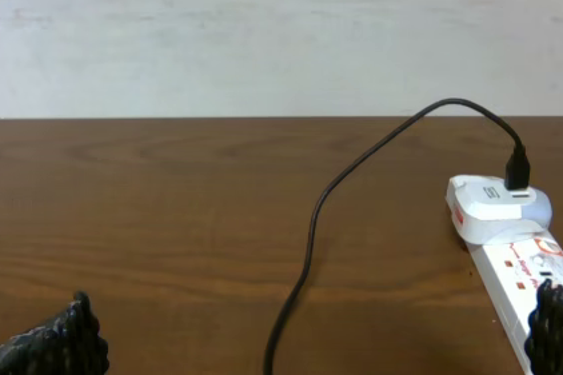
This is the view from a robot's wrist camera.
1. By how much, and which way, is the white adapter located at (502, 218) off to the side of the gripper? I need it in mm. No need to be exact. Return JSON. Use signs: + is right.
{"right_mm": 142}
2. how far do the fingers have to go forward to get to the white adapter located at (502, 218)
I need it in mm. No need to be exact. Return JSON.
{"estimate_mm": 207}
